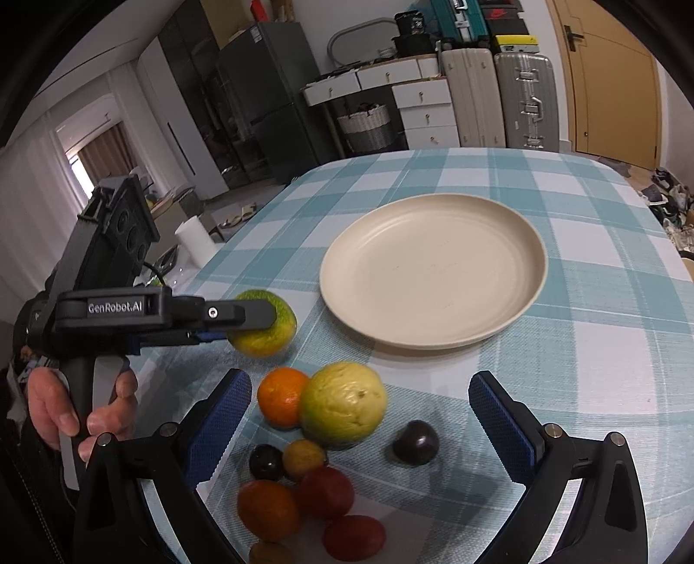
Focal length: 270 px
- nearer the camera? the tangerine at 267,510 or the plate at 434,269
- The tangerine.
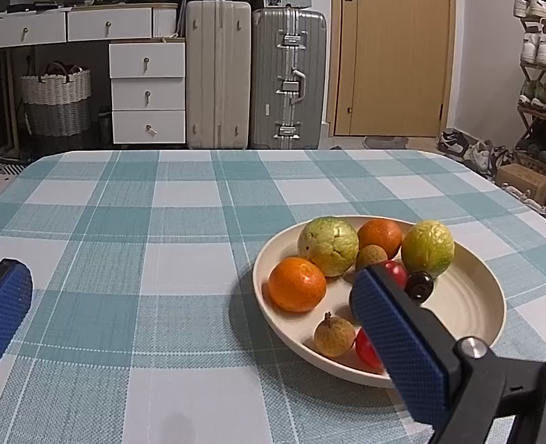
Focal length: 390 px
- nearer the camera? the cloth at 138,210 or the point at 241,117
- The cloth at 138,210.
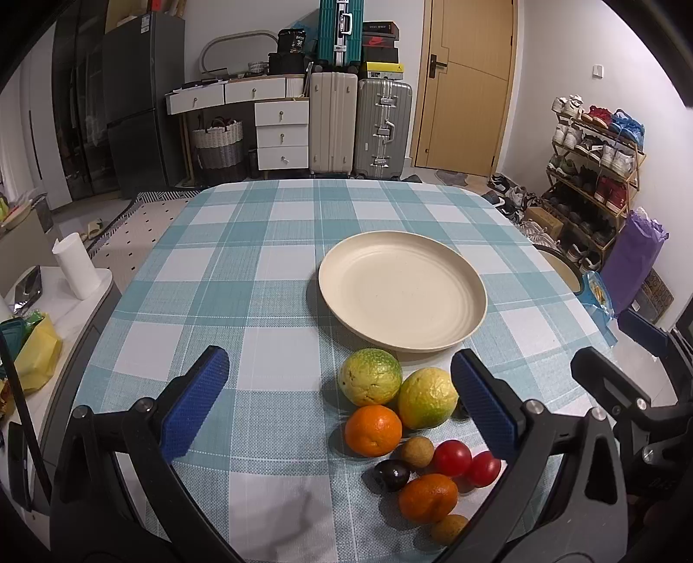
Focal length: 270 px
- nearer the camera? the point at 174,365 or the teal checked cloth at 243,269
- The point at 174,365.
